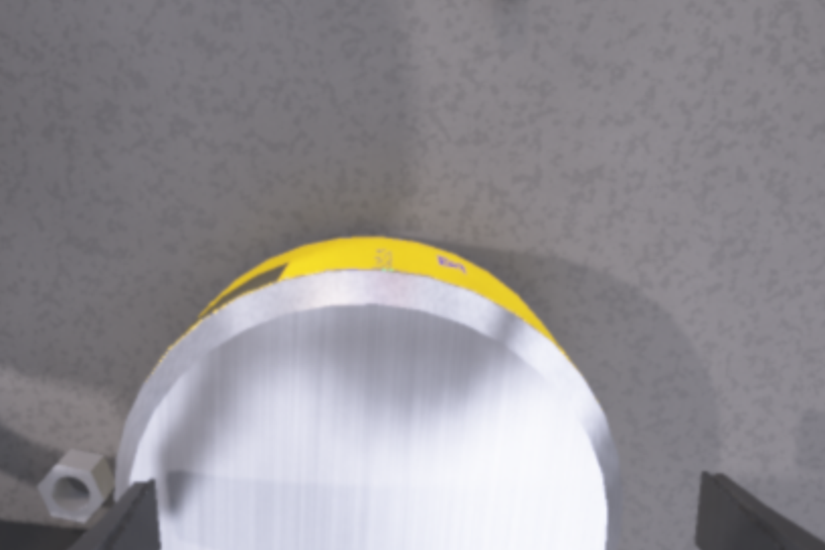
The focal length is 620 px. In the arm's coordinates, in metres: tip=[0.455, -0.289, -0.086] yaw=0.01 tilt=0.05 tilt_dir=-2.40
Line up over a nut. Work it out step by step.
Nut: pixel (67, 494)
Where the gripper would land: (424, 502)
Error right in the image ≈ -0.077 m
Error up in the image ≈ -0.020 m
Image right, in the arm's axes = (cos(yaw), sin(yaw)) = (cos(0.01), sin(0.01)) = (1.000, 0.010)
Image up, in the arm's axes = (-sin(yaw), cos(yaw)) = (-0.010, 1.000)
Move = error right × image right + error up × image up = -0.077 × (1.000, 0.010) + (-0.020) × (-0.010, 1.000) = (-0.077, -0.021) m
New position = tip + move = (0.455, -0.289) + (-0.077, -0.021) = (0.378, -0.310) m
Distance to move = √((-0.077)² + (-0.021)²) = 0.080 m
Lined up before the move (within 0.02 m)? 0.080 ≥ 0.02, so no
